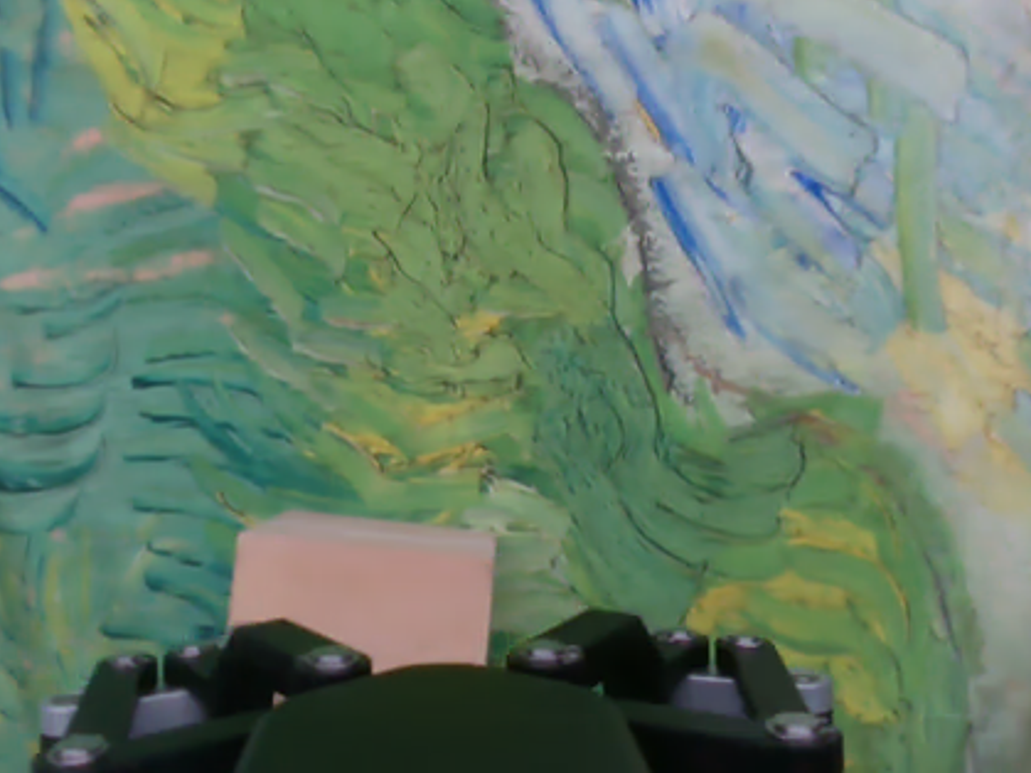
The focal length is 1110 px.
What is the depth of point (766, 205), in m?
0.317
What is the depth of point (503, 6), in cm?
32.3
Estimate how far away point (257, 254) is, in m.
0.322
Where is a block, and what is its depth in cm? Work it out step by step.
Pixel: (382, 584)
Edge pixels: (235, 580), (492, 608)
Apparent span = √((492 − 235)² + (608 − 580)²) = 259 px
Real span ≈ 6.1 cm
Distance = focal length × real span / apparent span = 1110 × 6.1 / 259 = 26.1 cm
